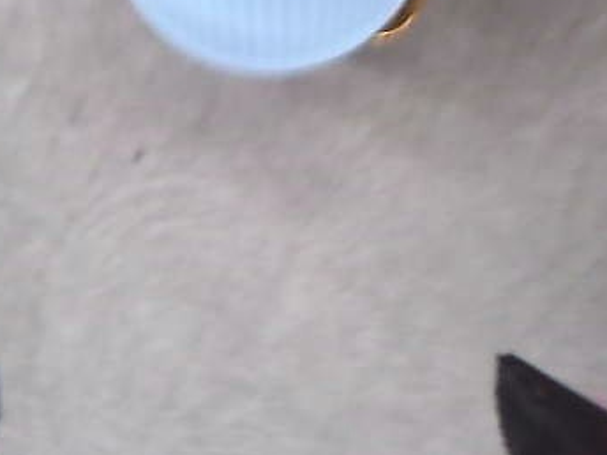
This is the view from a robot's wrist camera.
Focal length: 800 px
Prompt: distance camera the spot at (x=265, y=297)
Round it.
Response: Approx. 25 centimetres.

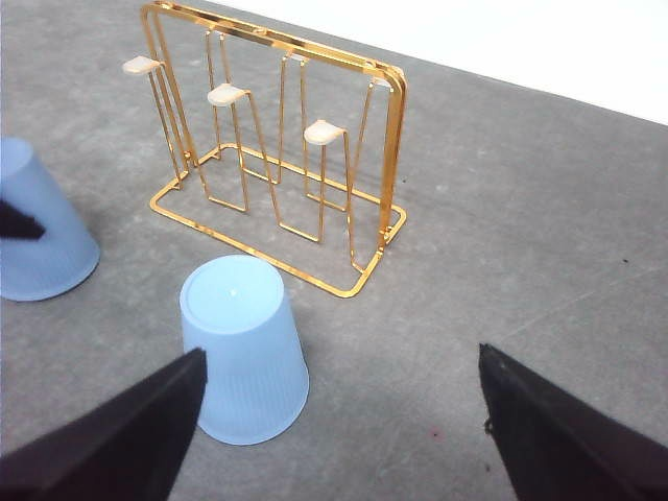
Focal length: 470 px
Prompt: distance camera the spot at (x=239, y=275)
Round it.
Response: Approx. 27 centimetres.

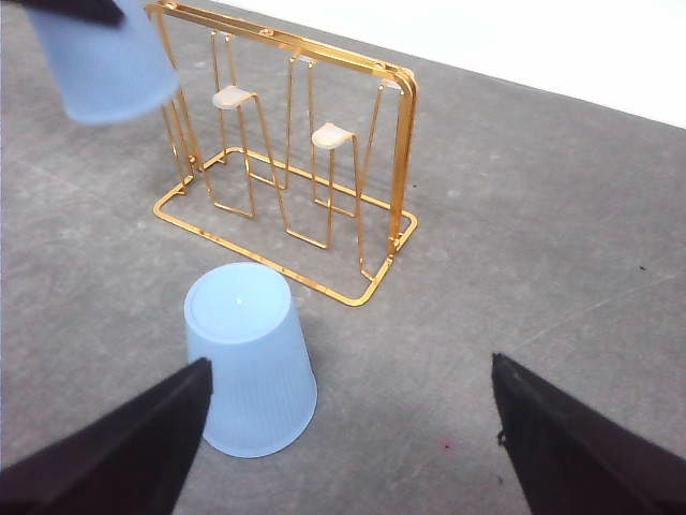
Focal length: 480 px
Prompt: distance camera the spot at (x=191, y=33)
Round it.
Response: Approx. 74 centimetres.

